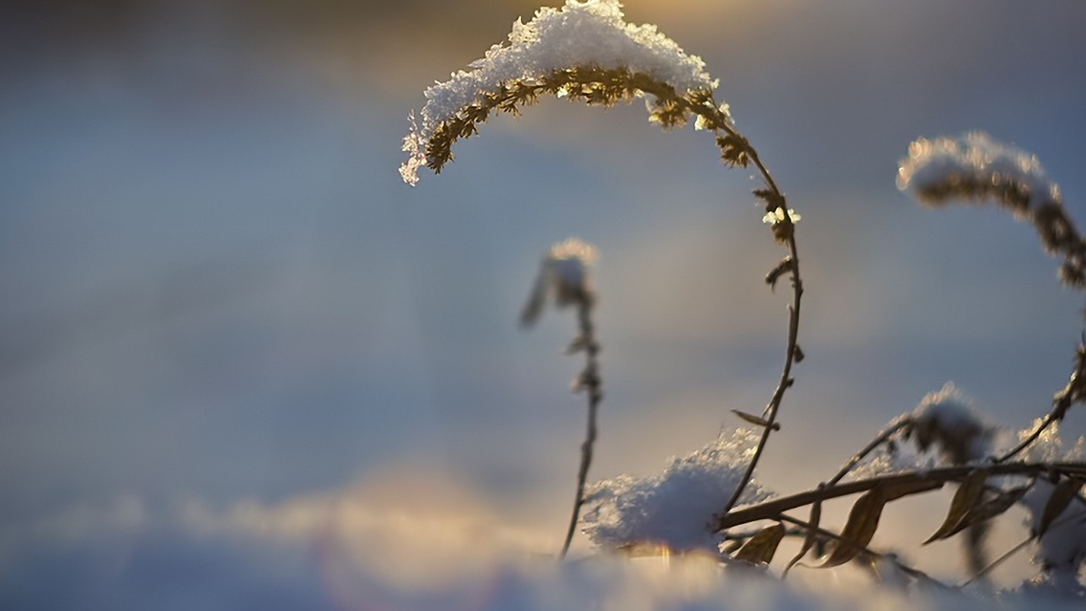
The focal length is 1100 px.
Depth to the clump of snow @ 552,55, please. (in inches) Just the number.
8.1
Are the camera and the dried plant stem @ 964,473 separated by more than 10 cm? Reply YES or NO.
YES
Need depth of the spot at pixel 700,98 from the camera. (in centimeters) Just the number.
20.4
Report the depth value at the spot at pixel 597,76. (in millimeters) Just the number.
207
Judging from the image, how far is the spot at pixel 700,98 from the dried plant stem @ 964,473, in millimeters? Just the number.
87
